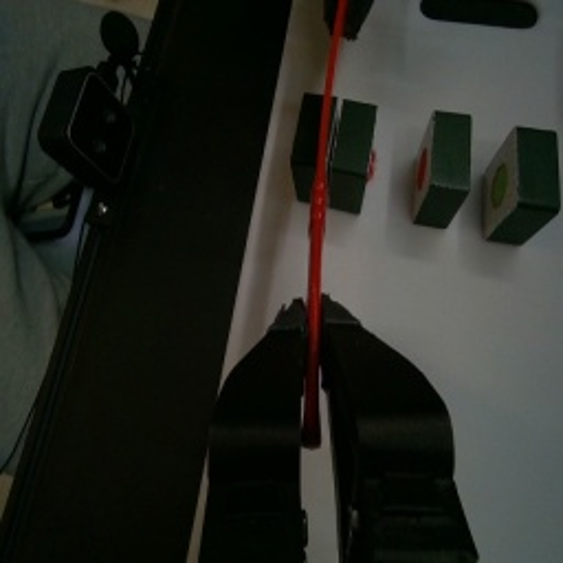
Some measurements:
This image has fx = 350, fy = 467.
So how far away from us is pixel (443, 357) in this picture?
Roughly 7.8 inches from the viewpoint.
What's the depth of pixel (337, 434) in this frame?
Somewhere near 4.3 inches.
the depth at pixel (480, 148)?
Close to 8.9 inches.
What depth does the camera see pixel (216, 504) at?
2.7 inches, roughly.
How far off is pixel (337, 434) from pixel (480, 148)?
Close to 7.6 inches.
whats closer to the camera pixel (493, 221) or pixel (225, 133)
Pixel (493, 221) is closer.
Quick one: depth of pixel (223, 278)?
Somewhere near 8.7 inches.
